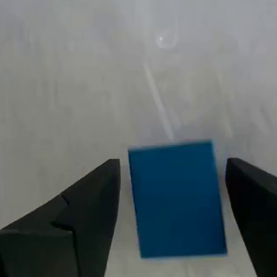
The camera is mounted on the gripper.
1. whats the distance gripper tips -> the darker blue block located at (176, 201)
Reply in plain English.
Distance from the fingertips to the darker blue block located at (176, 201): 2.1 cm.
